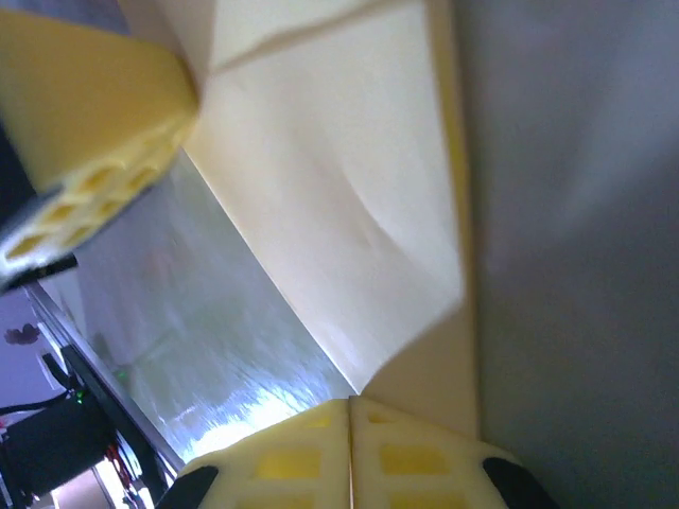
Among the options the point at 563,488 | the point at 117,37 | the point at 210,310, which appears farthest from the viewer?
the point at 210,310

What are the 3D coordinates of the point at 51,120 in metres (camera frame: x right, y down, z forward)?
(-0.054, -0.025, 0.076)

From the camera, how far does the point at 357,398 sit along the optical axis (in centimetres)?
8.8

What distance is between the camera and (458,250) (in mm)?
61

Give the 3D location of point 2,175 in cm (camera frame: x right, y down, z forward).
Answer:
(-6.2, -1.5, 7.5)

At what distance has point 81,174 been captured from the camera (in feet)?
0.266

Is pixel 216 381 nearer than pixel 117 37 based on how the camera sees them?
No

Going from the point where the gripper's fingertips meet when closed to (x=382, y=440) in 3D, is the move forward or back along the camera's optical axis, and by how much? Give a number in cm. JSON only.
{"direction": "back", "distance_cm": 2.2}

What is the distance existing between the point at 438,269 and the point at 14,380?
72.1 cm

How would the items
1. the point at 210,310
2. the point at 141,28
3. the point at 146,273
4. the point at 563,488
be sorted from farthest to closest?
1. the point at 146,273
2. the point at 210,310
3. the point at 141,28
4. the point at 563,488

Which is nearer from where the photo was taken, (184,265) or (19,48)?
(19,48)

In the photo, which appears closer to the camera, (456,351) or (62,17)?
(456,351)

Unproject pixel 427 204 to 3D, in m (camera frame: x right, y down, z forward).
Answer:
(0.013, -0.008, 0.063)

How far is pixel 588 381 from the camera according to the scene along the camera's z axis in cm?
5.4

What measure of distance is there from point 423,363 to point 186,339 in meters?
0.115

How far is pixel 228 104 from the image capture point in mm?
90

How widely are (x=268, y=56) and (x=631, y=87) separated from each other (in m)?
0.059

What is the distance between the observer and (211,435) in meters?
0.177

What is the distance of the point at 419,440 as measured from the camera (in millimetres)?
71

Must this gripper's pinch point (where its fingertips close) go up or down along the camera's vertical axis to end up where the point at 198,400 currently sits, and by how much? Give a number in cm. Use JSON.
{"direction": "down", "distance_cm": 2.5}

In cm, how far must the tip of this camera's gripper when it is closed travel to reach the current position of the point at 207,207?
6.6

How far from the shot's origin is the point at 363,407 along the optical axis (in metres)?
0.083

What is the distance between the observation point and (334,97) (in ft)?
0.225

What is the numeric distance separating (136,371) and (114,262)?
0.079m

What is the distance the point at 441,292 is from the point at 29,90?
8.2 cm

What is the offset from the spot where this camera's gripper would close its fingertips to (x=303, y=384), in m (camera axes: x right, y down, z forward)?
(-0.012, -0.003, 0.014)

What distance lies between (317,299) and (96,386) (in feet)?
1.126
